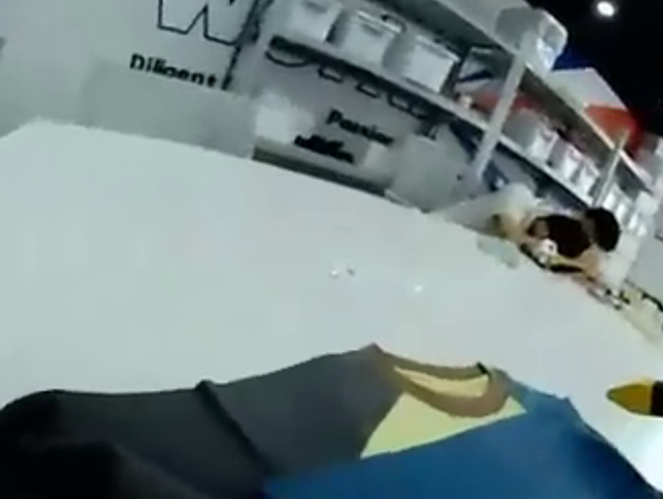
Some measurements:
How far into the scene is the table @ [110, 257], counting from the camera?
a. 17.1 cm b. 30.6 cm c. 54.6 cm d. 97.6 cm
b.
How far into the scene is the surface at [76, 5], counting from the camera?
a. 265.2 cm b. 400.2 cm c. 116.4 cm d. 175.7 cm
d.
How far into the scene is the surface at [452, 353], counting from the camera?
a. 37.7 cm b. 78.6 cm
a.
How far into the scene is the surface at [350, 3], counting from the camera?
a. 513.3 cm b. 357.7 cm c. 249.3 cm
c.
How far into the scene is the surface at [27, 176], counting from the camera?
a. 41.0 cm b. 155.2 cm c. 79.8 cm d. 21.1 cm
a.
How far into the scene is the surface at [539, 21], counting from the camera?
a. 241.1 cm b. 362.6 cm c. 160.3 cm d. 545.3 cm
a.
